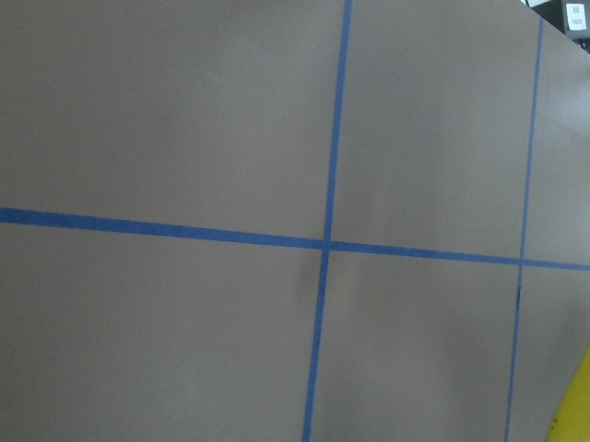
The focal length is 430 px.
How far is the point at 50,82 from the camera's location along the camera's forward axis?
294 mm

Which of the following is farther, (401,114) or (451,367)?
(451,367)

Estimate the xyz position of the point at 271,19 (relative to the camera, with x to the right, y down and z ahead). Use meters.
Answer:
(-0.022, -0.187, 0.393)

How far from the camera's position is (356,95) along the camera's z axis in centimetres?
45.5

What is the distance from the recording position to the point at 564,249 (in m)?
0.739

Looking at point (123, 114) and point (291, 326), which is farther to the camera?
point (291, 326)

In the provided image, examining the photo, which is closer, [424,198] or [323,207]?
[323,207]

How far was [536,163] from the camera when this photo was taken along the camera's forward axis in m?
0.675

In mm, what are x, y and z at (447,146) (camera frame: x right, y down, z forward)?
(195, -97, 546)

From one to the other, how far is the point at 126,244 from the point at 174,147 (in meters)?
0.085

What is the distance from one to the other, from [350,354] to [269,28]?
338 mm

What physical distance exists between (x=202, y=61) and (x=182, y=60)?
1.8 centimetres

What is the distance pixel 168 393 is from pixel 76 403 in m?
0.068

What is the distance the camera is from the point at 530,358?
68.3cm

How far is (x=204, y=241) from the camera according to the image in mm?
362

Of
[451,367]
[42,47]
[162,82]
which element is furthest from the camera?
[451,367]

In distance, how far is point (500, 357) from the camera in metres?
0.631

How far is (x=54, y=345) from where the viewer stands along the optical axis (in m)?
0.300

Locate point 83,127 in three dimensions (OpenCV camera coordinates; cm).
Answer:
(-15.2, -6.8, 30.7)

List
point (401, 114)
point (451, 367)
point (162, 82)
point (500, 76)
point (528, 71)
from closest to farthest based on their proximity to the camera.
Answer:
point (162, 82) < point (401, 114) < point (451, 367) < point (500, 76) < point (528, 71)

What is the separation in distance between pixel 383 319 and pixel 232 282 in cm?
19.9

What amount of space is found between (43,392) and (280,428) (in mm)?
213

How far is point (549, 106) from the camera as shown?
696mm
